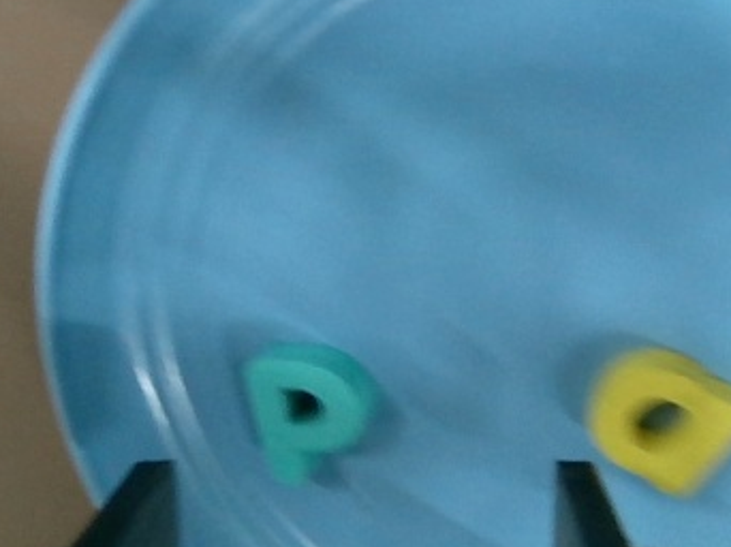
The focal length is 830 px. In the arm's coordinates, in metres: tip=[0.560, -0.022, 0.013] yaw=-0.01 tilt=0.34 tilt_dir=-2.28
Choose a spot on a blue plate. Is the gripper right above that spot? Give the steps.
Blue plate: at (531, 84)
Where the gripper would land: (384, 446)
Offset right in the picture ~ 0.029 m
Offset up in the picture ~ 0.079 m
Picture right, in the arm's axes = (cos(yaw), sin(yaw)) = (cos(-0.01), sin(-0.01)) = (1.000, -0.010)
Picture up, in the arm's axes = (-sin(yaw), cos(yaw)) = (0.010, 1.000)
Move = offset right * picture right + offset up * picture up = 0.029 * (1.000, -0.010) + 0.079 * (0.010, 1.000) = (0.030, 0.079) m
Goal = tip + move = (0.560, -0.022) + (0.030, 0.079) = (0.590, 0.057) m
Distance to move = sqrt(0.030**2 + 0.079**2) = 0.085 m
Lined up (within 0.02 m)? 0.085 >= 0.02, so no
